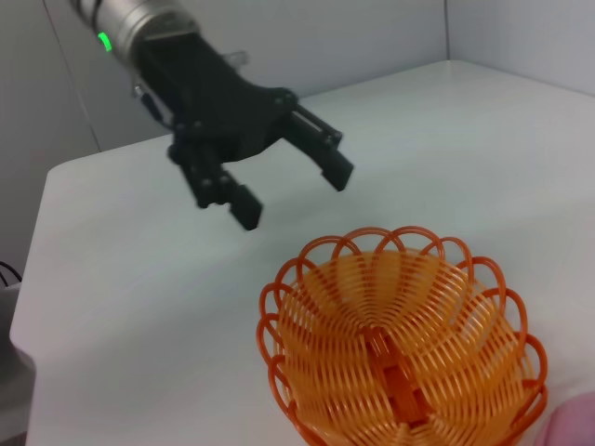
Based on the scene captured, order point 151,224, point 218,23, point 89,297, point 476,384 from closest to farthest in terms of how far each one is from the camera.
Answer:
point 476,384 < point 89,297 < point 151,224 < point 218,23

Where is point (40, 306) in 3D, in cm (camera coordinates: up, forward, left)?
(-6.3, 43.5, 20.1)

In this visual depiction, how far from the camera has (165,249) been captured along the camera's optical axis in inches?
18.92

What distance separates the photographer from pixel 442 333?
1.004 feet

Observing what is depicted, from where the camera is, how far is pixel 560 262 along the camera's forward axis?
362mm

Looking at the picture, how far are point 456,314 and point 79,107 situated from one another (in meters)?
0.791

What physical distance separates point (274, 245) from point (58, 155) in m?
0.642

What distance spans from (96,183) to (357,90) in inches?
15.06

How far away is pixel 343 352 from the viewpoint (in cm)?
31.5

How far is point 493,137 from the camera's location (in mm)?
565

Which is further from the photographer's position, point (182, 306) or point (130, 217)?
point (130, 217)

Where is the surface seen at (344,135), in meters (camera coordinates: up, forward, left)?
(0.104, 0.656, -0.048)

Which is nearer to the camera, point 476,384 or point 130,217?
point 476,384

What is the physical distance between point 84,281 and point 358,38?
539 millimetres

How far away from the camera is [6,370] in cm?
73.1

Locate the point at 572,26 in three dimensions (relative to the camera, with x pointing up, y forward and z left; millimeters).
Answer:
(213, 611, -289)

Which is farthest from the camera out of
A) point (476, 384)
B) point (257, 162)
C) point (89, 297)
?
point (257, 162)

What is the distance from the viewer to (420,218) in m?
0.447

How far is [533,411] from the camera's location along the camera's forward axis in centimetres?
23.1

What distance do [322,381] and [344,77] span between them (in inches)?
24.41

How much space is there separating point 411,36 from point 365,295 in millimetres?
598

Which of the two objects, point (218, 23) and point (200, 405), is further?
point (218, 23)

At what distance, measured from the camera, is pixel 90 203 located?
2.000ft
